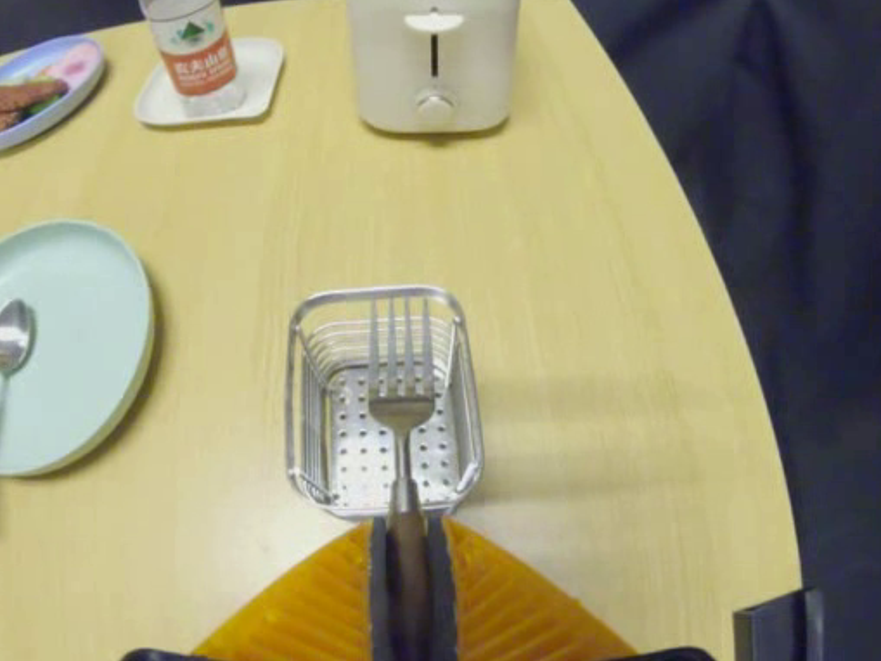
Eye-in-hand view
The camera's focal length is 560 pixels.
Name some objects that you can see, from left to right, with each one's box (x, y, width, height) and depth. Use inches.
white square tray: [133, 36, 151, 92]; 19.8 in
metal wire basket: [286, 286, 197, 233]; 11.0 in

